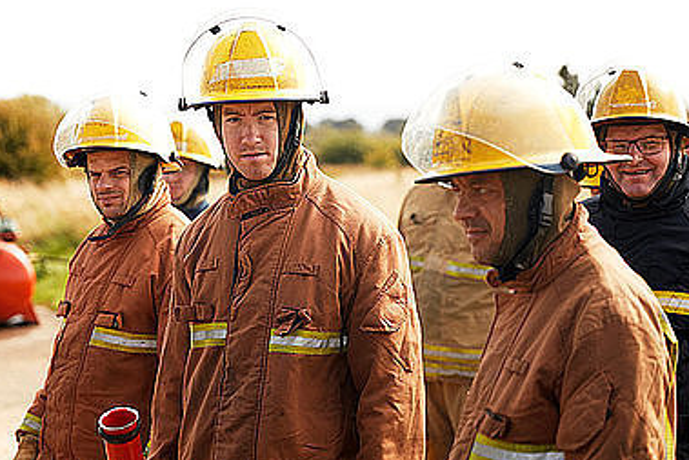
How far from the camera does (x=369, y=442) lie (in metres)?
3.41

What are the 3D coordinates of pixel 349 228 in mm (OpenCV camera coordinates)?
(18, -6, 3607)

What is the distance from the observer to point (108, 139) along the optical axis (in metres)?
4.67

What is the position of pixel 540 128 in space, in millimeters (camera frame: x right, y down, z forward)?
(536, -279, 2956)

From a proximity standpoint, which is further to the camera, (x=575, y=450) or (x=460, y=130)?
(x=460, y=130)

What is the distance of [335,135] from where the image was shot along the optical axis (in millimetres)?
37784

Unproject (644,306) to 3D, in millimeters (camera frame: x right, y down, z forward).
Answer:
(743, 189, 2707)

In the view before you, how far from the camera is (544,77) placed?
322cm

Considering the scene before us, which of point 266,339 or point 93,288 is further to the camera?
point 93,288

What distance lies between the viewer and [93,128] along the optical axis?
4.69 m

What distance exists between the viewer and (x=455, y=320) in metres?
5.70

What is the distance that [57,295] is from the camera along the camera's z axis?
18489 mm

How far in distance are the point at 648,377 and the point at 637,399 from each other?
68 millimetres

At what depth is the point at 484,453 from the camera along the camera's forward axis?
9.07ft

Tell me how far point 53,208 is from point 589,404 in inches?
1031

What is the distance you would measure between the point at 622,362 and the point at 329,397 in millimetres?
1219

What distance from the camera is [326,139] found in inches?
1509

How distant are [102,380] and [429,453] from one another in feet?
6.85

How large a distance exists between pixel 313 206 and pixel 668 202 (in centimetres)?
168

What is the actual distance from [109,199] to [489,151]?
224cm

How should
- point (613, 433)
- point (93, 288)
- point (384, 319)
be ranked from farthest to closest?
point (93, 288) > point (384, 319) > point (613, 433)

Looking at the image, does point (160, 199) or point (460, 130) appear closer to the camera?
point (460, 130)

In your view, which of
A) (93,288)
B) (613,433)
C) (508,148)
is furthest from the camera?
(93,288)
